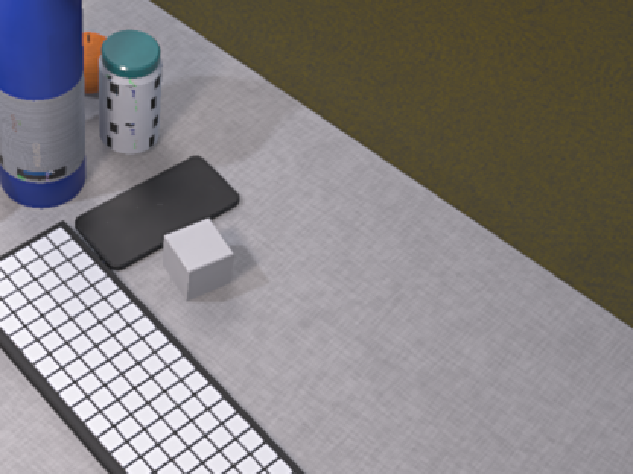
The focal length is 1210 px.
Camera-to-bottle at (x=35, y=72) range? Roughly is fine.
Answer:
1.06 m
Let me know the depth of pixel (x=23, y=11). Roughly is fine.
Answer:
1.02 m
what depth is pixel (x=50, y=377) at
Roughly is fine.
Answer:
1.07 m
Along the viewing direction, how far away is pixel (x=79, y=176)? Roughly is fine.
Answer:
1.21 m
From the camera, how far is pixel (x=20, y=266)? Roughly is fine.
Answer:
1.14 m
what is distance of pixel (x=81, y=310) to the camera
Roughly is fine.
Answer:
1.12 m
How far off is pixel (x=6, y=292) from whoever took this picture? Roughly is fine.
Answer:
1.12 m
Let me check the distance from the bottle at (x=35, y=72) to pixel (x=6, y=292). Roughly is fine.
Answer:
0.21 m
